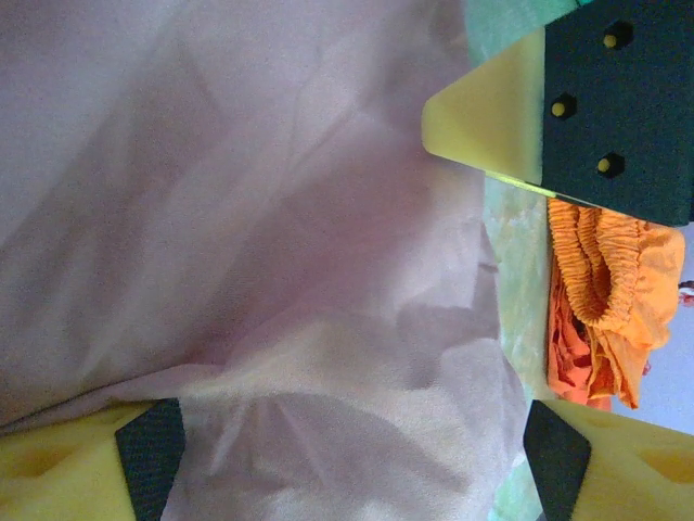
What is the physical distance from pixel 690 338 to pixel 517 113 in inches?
26.20

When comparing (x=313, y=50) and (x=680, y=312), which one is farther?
(x=680, y=312)

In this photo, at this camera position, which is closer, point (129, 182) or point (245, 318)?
point (129, 182)

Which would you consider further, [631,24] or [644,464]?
[631,24]

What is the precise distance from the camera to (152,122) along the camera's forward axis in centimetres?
10.0

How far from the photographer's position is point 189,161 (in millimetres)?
108

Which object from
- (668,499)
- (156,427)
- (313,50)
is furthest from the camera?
(313,50)

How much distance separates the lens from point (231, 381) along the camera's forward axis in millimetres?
112

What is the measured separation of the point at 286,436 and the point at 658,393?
0.686 metres

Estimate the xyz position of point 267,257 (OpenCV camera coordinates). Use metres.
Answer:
(-0.024, -0.001, 0.128)

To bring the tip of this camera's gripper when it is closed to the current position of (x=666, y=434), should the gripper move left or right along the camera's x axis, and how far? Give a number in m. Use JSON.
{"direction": "right", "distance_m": 0.053}

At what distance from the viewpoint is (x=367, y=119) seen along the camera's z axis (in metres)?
0.163

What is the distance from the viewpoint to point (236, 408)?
4.48 inches

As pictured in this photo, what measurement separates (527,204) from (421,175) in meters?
0.163

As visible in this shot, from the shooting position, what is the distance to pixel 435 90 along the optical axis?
0.202 metres

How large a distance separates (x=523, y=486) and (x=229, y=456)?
0.302 m

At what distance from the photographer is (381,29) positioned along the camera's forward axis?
0.168m

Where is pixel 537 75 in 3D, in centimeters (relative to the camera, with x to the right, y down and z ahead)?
(4.3, -4.2, 9.6)

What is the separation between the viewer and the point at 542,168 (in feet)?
0.329

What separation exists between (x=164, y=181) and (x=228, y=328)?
4.2cm

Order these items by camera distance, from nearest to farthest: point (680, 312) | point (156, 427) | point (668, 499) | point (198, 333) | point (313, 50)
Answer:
point (668, 499) < point (156, 427) < point (198, 333) < point (313, 50) < point (680, 312)

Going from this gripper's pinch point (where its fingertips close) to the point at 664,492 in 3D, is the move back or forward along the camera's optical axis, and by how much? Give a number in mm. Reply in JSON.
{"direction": "back", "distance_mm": 40}

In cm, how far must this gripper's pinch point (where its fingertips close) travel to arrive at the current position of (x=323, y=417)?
3.8

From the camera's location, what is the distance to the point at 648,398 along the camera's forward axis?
611 millimetres

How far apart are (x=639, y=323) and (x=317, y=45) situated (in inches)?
13.99

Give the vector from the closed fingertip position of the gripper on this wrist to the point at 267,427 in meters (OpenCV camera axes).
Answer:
(-0.023, 0.016, 0.023)

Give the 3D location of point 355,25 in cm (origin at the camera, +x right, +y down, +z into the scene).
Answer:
(0.3, -8.6, 15.6)
